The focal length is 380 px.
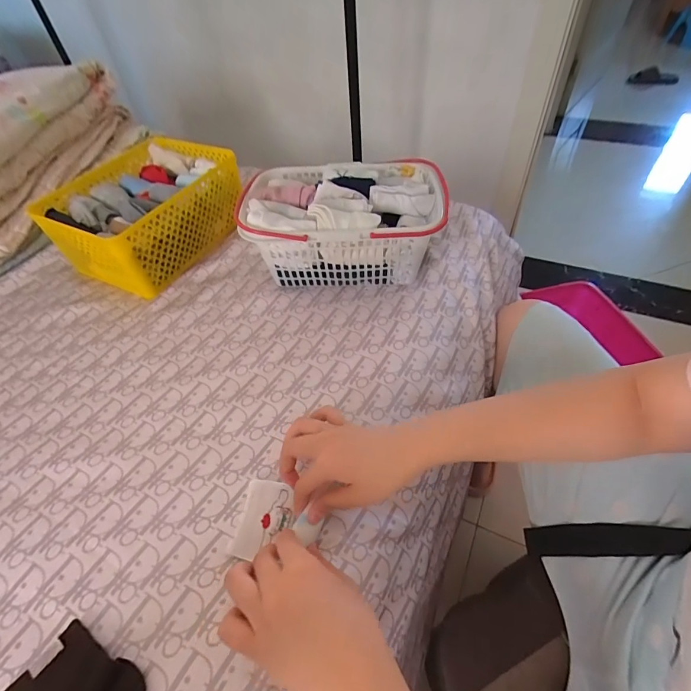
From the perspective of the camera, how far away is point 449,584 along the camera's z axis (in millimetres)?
808

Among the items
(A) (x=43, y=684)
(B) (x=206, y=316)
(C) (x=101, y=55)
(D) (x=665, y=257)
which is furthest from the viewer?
(D) (x=665, y=257)

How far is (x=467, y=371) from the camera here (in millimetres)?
520

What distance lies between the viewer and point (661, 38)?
1910mm

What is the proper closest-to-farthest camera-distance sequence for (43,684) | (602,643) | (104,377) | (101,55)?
(43,684)
(602,643)
(104,377)
(101,55)

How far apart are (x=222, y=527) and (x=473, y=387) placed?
345 mm

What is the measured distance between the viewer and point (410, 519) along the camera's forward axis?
0.403 metres

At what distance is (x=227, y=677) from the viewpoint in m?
0.304

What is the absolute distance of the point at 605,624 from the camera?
1.171ft

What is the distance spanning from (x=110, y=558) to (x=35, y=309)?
0.425 m

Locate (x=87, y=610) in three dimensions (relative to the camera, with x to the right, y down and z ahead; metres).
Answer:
(-0.226, 0.232, 0.336)

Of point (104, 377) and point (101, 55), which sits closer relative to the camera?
point (104, 377)

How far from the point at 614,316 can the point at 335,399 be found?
0.804 meters

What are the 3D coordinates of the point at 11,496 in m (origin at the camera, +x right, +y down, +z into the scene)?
(-0.353, 0.160, 0.405)

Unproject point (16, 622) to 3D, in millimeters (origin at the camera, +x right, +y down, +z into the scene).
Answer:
(-286, 240, 333)

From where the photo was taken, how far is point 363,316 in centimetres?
54.1

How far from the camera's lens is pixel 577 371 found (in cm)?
50.1

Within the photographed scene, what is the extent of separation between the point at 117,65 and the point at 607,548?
6.058 feet

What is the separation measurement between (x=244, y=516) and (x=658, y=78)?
8.753 ft

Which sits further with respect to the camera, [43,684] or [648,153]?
[648,153]

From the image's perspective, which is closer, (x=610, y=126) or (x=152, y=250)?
(x=152, y=250)

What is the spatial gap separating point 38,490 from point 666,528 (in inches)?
25.01

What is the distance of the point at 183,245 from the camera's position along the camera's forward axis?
607 millimetres
